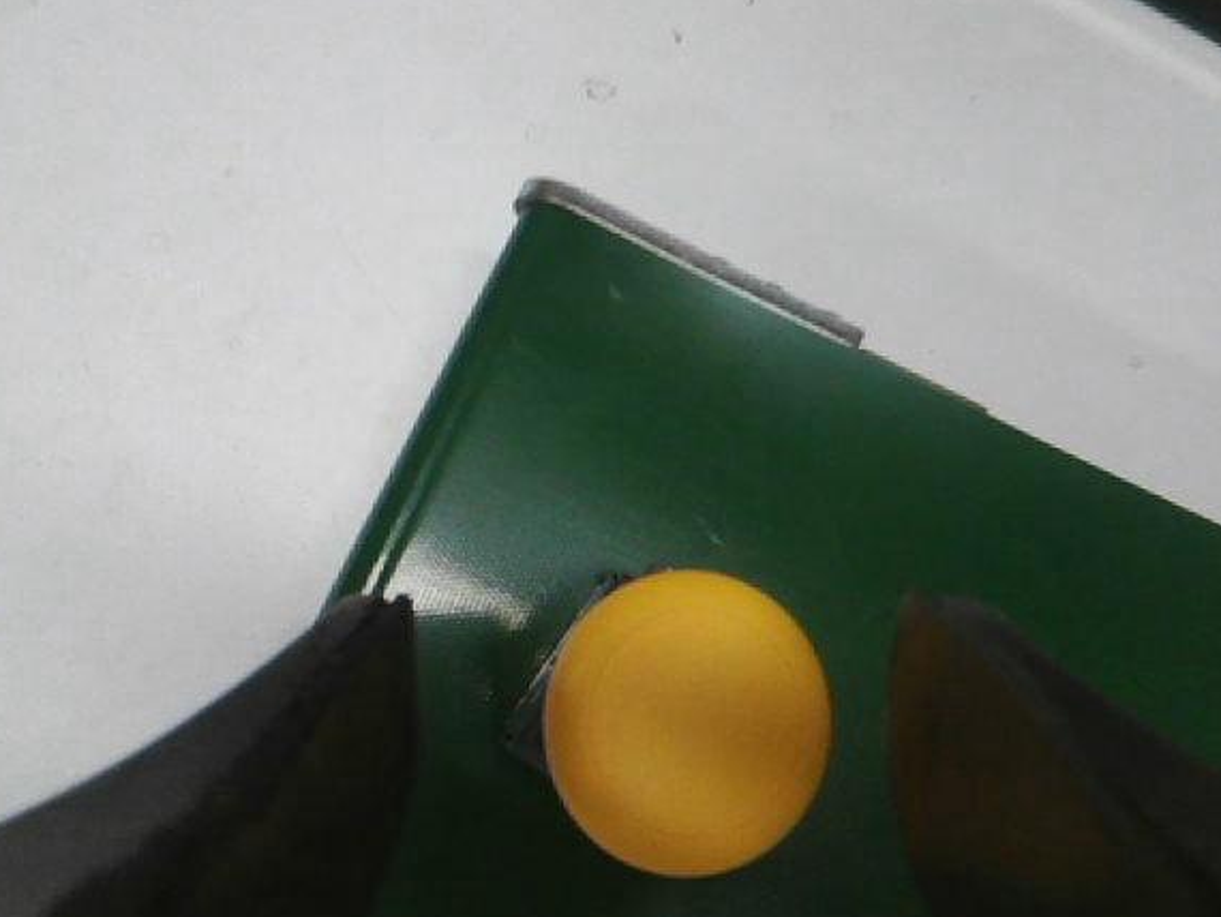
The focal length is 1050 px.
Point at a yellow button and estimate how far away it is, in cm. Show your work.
Pixel: (690, 718)
Endpoints: (561, 635), (809, 809)
Apparent size = √((809 − 561)² + (809 − 635)²) = 303 px
True size ≈ 3.8 cm
Depth = focal length × true size / apparent size = 1050 × 3.8 / 303 = 13.2 cm
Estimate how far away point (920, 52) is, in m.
0.330
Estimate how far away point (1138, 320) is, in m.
0.324
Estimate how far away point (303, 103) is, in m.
0.292
